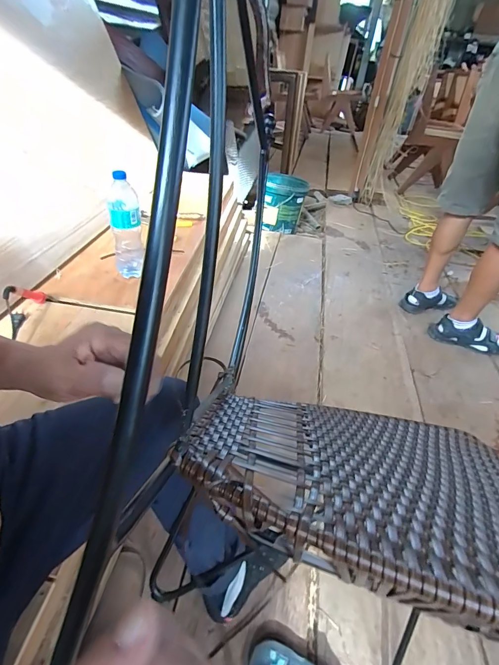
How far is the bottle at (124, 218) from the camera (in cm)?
92.6
